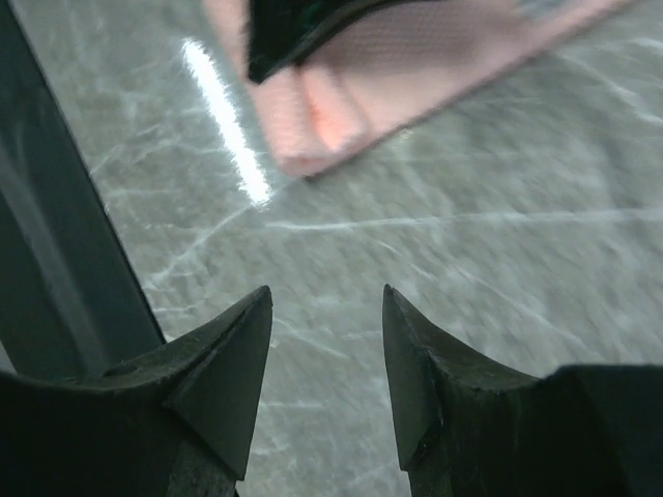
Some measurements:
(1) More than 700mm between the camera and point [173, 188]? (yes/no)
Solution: no
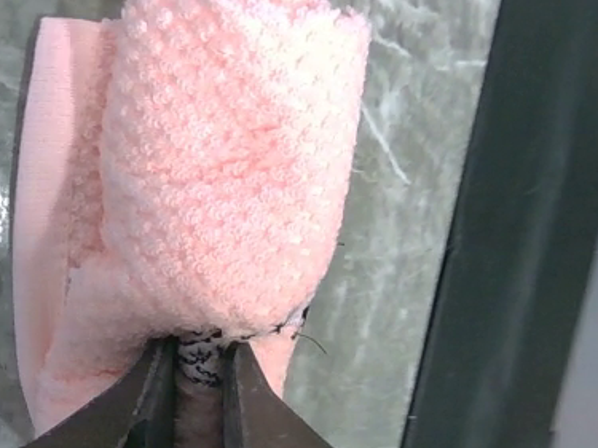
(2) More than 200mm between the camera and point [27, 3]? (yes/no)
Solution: no
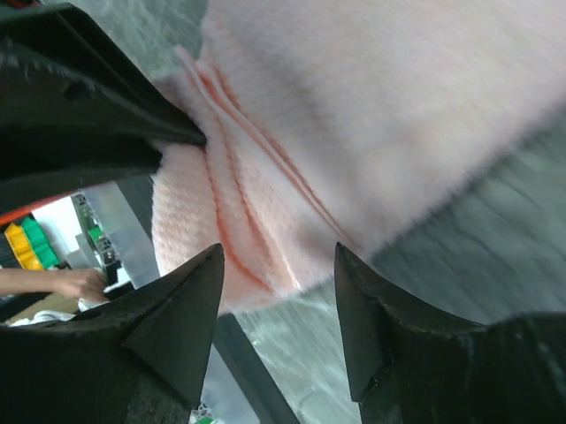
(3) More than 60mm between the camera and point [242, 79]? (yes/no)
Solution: yes
